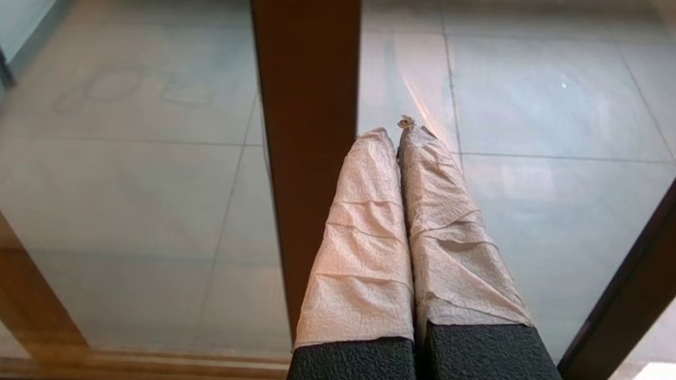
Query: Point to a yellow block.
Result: Not in the image
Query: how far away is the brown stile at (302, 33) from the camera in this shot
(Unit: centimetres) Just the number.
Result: 39.9
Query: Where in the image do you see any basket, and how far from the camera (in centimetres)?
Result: Not in this picture
